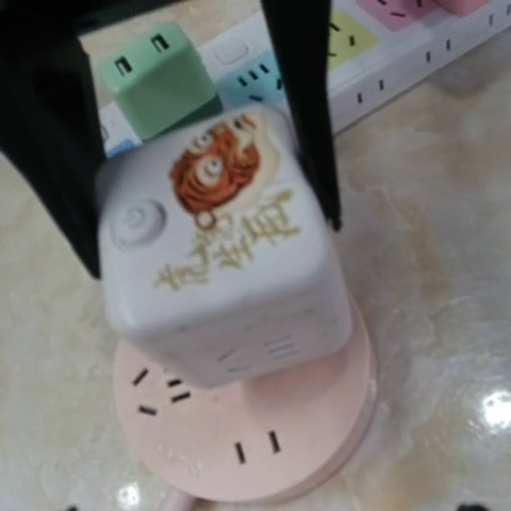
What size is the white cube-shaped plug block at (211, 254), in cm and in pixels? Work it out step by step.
Physical size: about 7.1 cm
Edge pixels: (173, 133), (251, 377)
Size in the image = sqrt((251 - 173)^2 + (377 - 133)^2) = 256 px
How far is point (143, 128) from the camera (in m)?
0.232
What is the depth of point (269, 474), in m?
0.178
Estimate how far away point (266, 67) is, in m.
0.256
